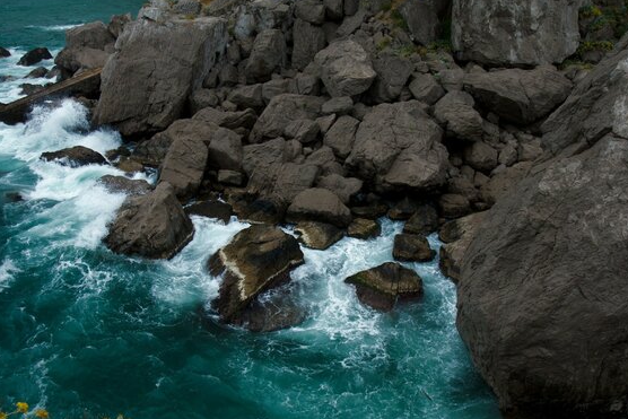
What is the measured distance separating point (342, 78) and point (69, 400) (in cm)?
1792

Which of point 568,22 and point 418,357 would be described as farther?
point 568,22

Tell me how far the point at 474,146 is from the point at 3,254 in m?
18.9

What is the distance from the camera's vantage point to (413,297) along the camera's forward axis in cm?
1986

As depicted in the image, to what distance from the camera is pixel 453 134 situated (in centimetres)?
2501

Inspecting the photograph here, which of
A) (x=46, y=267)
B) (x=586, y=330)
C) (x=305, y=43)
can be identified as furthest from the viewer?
(x=305, y=43)

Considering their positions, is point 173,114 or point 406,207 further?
point 173,114

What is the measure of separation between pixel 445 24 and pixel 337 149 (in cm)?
1114

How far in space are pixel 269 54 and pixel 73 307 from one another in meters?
17.5

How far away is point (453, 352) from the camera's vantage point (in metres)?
17.9

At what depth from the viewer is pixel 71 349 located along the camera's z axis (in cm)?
1791

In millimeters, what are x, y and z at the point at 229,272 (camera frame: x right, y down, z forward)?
(-2845, 2138, 20221)

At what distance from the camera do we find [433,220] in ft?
74.8

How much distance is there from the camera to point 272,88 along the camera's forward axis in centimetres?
2987

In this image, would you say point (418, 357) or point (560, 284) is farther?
point (418, 357)

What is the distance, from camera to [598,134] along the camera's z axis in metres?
15.1

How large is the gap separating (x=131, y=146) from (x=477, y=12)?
18.1m

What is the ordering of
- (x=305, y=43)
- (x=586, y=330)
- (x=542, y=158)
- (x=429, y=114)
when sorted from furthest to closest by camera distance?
(x=305, y=43), (x=429, y=114), (x=542, y=158), (x=586, y=330)

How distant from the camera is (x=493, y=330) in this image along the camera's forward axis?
1477cm

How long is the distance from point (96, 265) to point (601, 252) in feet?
53.6

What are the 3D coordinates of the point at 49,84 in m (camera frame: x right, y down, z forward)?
(-16.48, -7.80, 37.30)

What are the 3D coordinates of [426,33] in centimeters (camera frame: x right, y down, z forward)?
(578, -906, 3086)

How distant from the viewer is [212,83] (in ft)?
105
